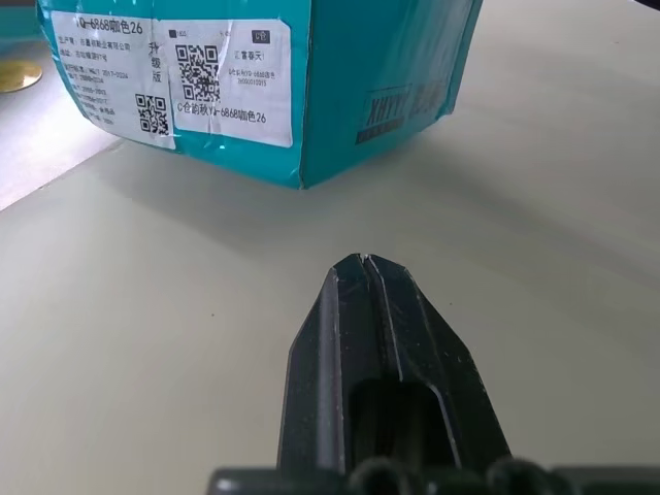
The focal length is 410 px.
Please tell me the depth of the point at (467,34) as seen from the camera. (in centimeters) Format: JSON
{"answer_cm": 23.5}

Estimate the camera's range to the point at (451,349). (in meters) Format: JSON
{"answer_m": 0.066}

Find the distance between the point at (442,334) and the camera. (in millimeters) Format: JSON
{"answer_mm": 68}

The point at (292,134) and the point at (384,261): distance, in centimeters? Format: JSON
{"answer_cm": 7.7}

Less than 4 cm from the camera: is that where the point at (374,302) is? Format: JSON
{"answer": false}

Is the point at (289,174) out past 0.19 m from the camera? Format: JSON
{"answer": false}

